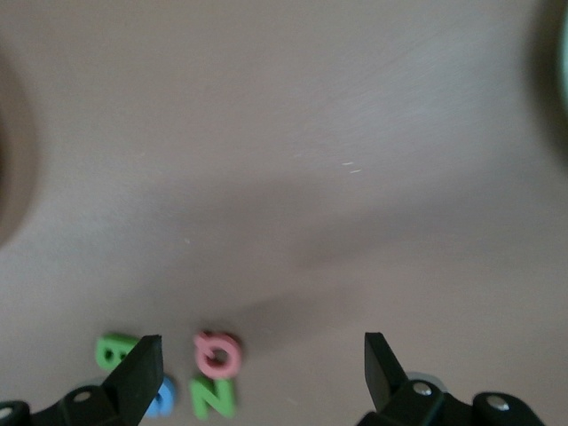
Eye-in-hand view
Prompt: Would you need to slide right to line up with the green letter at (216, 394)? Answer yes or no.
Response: no

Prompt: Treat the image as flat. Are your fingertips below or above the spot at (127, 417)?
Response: above

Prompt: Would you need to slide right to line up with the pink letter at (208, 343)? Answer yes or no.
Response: no

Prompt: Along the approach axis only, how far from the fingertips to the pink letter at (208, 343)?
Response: around 9 centimeters

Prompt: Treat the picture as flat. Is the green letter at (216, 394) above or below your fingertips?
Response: below

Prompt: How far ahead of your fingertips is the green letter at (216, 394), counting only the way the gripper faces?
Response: around 9 centimeters

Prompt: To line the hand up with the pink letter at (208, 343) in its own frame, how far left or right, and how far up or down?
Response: 5 centimeters to the left and 5 centimeters down

